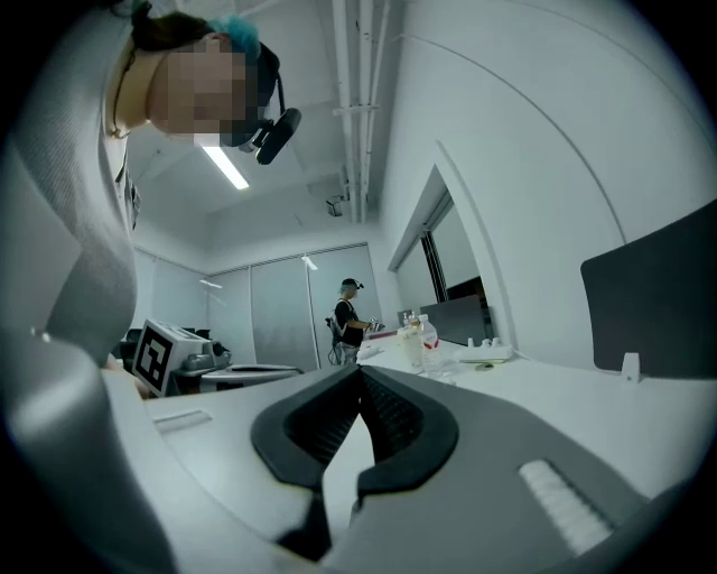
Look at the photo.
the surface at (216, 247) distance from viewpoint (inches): 118.9
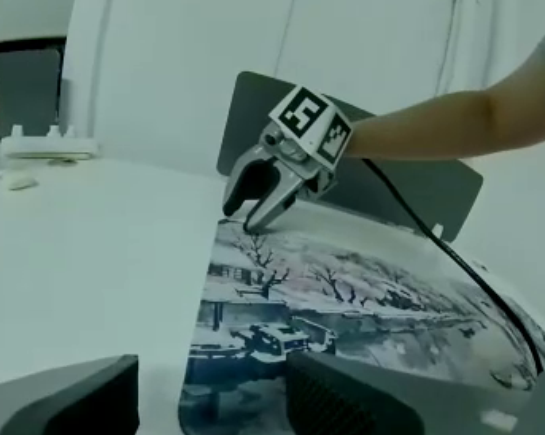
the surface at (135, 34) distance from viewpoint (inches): 19.1
